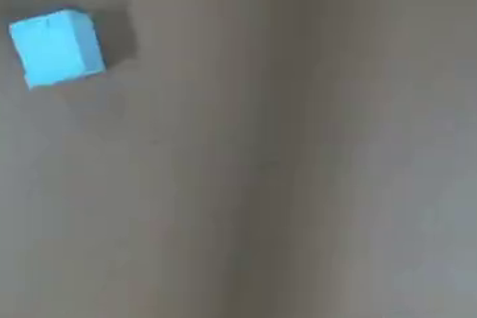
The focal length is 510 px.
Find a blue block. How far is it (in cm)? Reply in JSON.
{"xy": [58, 48], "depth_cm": 48.2}
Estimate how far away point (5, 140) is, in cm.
55.6
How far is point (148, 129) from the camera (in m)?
0.556
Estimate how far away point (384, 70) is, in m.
0.548
